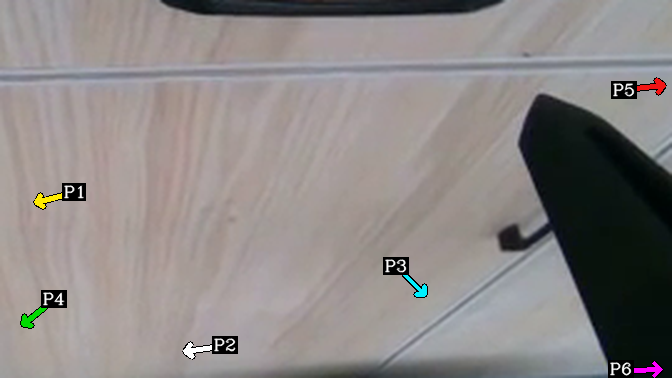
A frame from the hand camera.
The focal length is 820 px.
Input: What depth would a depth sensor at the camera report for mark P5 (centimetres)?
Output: About 41.2 cm.
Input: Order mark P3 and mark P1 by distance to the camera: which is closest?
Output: Mark P1.
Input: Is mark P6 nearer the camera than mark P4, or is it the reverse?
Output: Mark P6.
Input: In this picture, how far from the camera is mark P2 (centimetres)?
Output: About 74.7 cm.
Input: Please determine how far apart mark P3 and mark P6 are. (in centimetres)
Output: About 57.3 cm.
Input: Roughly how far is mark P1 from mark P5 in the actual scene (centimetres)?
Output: About 30.6 cm.
